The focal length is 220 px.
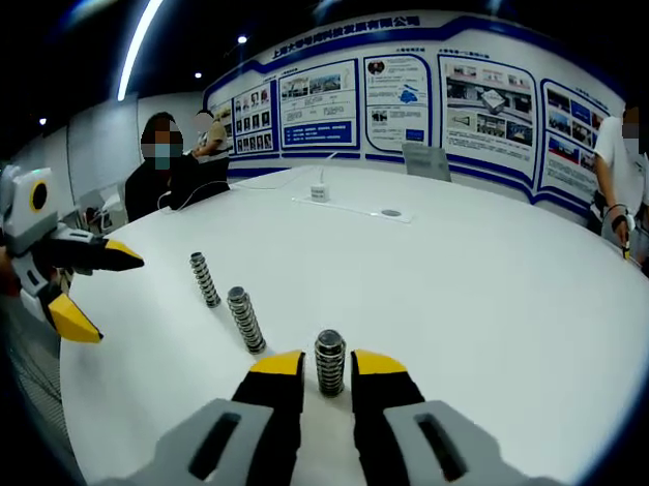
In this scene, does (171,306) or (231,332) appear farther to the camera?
(171,306)

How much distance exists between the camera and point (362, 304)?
7.75 inches

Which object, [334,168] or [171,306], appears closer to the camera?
[171,306]

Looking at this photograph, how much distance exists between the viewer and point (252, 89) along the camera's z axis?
261.3 cm

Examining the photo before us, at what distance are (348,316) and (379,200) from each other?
1.270 ft

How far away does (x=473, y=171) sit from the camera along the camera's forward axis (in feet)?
5.117

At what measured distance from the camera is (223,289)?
22.1cm

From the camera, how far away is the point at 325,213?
1.419ft

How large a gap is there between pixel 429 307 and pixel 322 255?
0.483ft

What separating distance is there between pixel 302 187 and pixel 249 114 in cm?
308.6

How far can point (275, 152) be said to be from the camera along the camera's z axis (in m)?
2.900

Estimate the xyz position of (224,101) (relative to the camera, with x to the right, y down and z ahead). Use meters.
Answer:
(-1.858, -2.617, 3.080)

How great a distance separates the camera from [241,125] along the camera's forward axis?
3.061 m

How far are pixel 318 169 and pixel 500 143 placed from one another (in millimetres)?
1653

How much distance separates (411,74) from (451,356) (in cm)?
225.8

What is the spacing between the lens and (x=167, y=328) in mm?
161

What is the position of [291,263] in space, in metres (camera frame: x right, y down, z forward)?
(-0.041, 0.025, 0.267)

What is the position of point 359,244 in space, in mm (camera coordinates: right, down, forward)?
(50, 2, 307)

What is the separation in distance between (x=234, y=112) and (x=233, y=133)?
40.8 centimetres

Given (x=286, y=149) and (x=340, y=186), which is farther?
(x=286, y=149)

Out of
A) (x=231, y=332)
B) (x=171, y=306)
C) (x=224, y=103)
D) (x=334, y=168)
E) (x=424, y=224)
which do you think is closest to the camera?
(x=231, y=332)

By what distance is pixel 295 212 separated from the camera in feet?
1.453

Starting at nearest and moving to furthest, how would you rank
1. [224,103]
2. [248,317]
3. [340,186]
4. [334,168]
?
[248,317] → [340,186] → [334,168] → [224,103]
